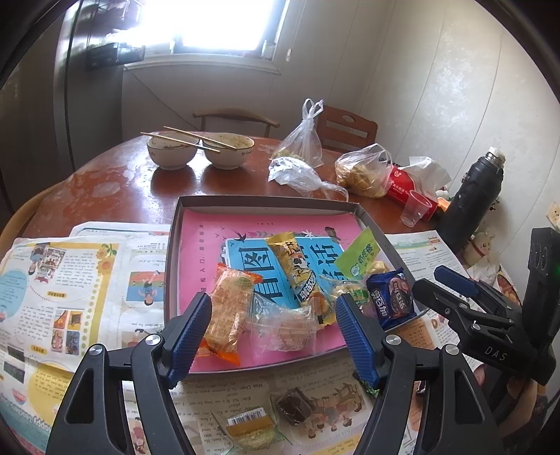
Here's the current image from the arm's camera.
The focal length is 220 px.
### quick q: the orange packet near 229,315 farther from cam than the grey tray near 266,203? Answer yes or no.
no

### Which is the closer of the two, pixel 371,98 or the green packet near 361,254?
the green packet near 361,254

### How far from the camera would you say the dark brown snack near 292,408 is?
around 13.5 cm

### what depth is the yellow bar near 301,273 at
around 21.8 cm

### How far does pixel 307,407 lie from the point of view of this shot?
around 13.5 cm

